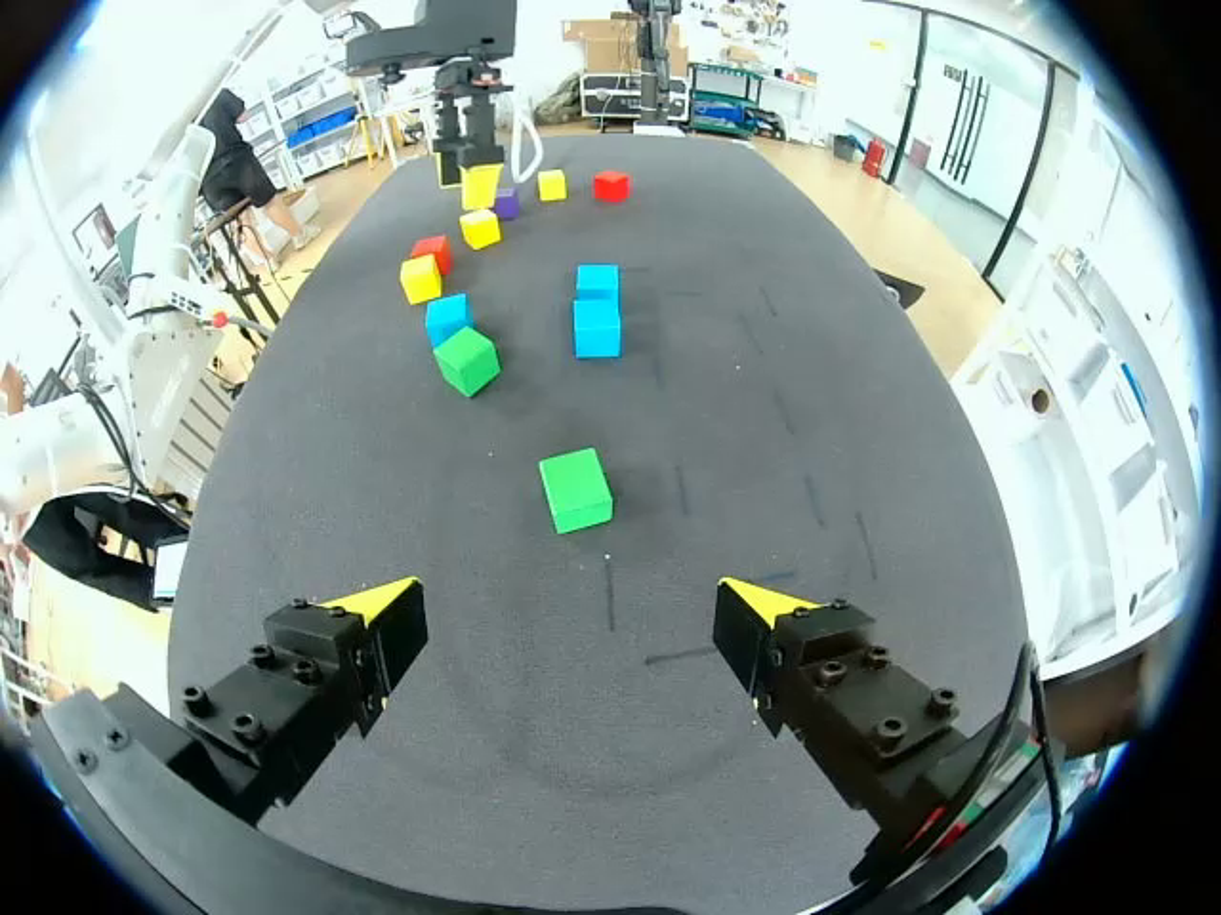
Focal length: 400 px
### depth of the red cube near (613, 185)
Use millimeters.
roughly 396 mm

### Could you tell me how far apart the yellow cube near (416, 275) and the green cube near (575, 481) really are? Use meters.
roughly 0.238 m

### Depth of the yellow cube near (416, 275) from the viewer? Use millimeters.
roughly 302 mm

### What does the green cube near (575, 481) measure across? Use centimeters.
roughly 2.9 cm

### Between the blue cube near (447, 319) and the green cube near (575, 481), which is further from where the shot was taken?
the blue cube

